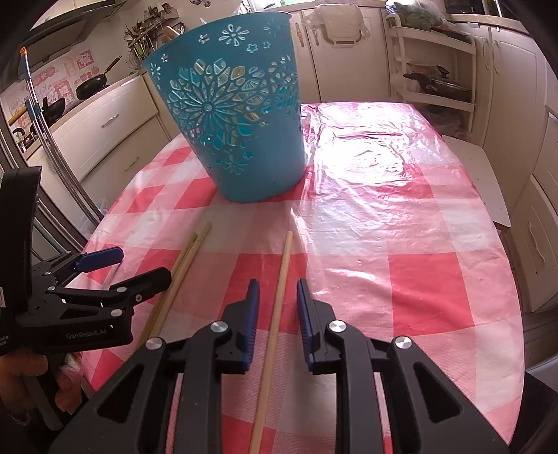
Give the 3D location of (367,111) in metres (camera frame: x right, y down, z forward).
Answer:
(0.143, -0.198, 0.288)

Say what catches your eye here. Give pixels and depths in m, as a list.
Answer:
- single chopstick [284, 258]: 0.149 m

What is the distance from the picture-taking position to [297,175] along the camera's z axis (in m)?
0.200

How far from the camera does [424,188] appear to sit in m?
0.160

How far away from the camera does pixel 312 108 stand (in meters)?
0.332

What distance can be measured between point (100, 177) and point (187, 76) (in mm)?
1223

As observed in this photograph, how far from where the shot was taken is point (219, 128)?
0.458 ft

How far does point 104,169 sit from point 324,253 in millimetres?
1312

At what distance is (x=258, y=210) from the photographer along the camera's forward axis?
19.2 centimetres

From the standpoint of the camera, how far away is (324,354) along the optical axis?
0.068 m

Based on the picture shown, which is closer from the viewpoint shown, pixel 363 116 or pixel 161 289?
pixel 161 289

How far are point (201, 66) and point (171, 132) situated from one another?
154.2 cm

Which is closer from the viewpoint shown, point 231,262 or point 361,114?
point 231,262

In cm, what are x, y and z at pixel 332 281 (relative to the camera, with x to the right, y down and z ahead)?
(3.4, 3.0, 13.0)

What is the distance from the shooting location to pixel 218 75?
106 millimetres

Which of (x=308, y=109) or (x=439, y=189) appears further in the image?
(x=308, y=109)

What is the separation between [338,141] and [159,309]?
26.2 centimetres

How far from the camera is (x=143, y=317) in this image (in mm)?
141
